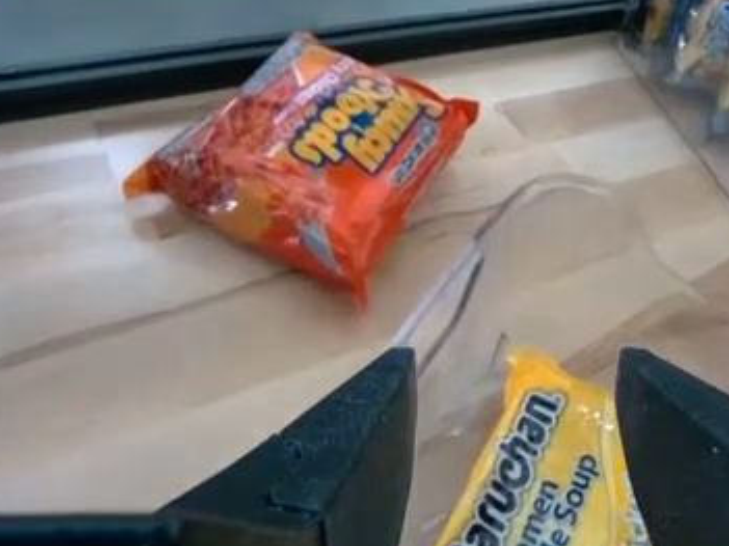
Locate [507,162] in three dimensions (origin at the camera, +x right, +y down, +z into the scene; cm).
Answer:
(8.5, -6.5, 38.8)

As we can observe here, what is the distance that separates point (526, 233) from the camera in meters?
0.354

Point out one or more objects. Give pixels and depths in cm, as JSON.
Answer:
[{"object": "packet", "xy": [511, 501], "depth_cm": 22.9}]

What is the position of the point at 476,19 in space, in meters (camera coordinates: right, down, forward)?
(0.078, -0.176, 0.456)

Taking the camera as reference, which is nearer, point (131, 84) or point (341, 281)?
point (341, 281)

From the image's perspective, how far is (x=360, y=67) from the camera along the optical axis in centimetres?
36.3

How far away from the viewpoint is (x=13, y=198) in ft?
1.083

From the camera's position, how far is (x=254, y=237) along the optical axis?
0.313m

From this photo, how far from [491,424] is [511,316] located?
0.194ft

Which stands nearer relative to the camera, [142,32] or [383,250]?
[383,250]

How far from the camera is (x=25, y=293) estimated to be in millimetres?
301

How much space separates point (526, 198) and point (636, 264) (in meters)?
0.071

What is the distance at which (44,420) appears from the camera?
0.880ft

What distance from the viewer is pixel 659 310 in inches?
13.12

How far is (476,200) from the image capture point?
36.5cm

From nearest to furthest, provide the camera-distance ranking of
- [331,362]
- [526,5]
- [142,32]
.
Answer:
[331,362]
[526,5]
[142,32]

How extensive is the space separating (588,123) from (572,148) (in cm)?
3.1

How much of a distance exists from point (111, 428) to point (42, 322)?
58mm
